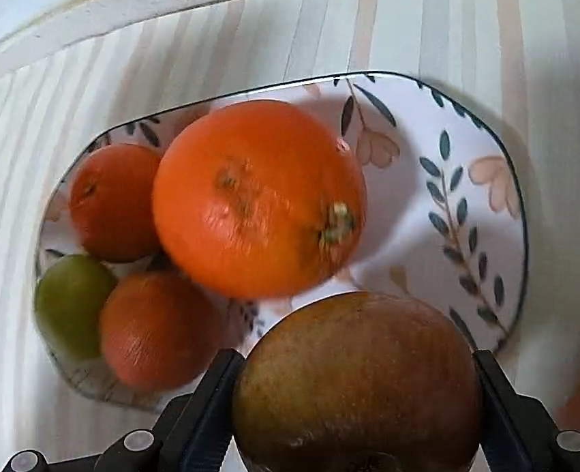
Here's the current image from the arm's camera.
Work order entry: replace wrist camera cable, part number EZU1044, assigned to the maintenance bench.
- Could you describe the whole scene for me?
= A pale dish decorated with leaves and flowers sits on a light, striped surface, with several round orange and green fruits on its left side. In the foreground, dark gripper fingers are around a large brownish, rounded object.
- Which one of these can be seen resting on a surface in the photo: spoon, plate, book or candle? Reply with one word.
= Plate
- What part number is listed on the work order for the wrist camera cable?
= The part number listed is EZU1044.
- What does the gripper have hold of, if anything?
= A brownish, rounded fruit
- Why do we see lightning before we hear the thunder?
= Light travels much faster than sound, so the flash reaches us first.
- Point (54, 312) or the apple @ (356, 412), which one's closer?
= apple @ (356, 412)
